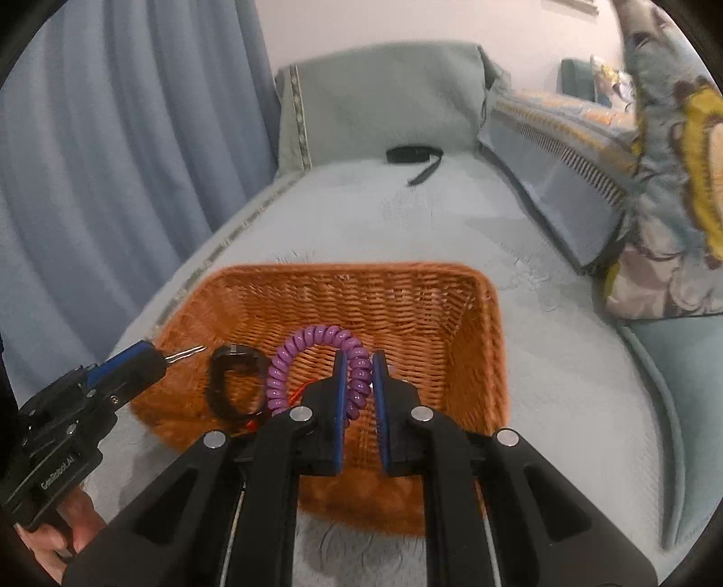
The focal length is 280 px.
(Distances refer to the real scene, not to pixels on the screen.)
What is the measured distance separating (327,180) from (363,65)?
49.4 cm

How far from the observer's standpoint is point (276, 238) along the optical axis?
48.2cm

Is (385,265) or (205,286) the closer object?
(385,265)

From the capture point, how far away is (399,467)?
0.066 m

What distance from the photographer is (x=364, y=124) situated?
84.3 cm

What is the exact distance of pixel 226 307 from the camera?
29.0cm

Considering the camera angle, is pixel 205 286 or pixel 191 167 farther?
pixel 191 167

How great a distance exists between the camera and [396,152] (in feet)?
2.612

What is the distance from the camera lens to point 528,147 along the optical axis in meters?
0.463

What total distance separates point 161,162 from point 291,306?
23.26 inches

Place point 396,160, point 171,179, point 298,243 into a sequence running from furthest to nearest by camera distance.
point 396,160, point 171,179, point 298,243

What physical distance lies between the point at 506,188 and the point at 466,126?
0.408 metres

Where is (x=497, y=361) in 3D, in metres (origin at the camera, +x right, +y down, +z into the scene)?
(0.081, 0.039, 0.146)

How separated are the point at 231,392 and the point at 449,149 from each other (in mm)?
932

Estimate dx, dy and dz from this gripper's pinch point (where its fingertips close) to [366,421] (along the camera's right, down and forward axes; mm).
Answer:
(4, 56, 57)

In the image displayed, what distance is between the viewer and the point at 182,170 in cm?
56.3

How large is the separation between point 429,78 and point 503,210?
0.640m

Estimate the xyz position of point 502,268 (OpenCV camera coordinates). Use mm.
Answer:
(179, -31, 315)

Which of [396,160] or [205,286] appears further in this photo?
[396,160]

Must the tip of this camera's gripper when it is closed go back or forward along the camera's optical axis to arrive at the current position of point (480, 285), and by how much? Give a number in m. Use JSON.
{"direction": "forward", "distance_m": 0.064}

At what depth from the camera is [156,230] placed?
0.519m

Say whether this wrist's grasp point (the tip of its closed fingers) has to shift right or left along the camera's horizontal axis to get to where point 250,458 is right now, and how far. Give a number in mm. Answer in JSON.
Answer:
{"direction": "left", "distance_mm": 30}

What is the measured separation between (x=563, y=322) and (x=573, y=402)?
0.097 metres

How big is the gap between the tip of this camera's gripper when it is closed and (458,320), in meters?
0.119

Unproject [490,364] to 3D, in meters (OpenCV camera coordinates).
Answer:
(0.075, 0.040, 0.144)

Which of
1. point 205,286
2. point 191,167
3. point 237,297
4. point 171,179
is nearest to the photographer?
point 205,286

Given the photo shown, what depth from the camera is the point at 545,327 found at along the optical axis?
23.6 cm
